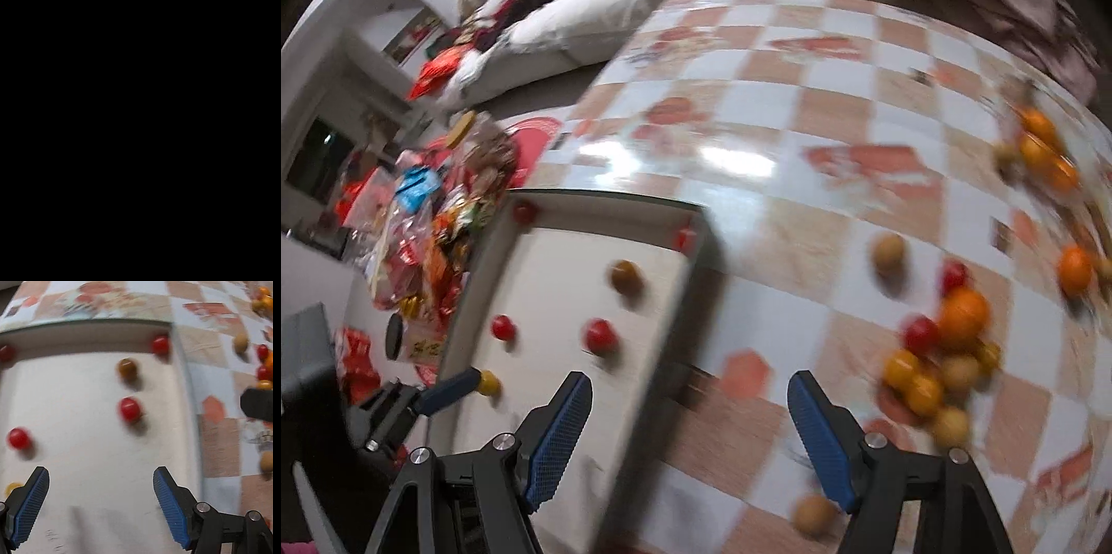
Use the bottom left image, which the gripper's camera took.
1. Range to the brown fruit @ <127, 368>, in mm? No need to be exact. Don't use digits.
one hundred seventy-four millimetres
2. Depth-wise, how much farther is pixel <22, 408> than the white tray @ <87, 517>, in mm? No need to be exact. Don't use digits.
twenty-four millimetres
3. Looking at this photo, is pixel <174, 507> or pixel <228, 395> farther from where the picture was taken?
pixel <228, 395>
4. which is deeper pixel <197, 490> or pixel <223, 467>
pixel <223, 467>
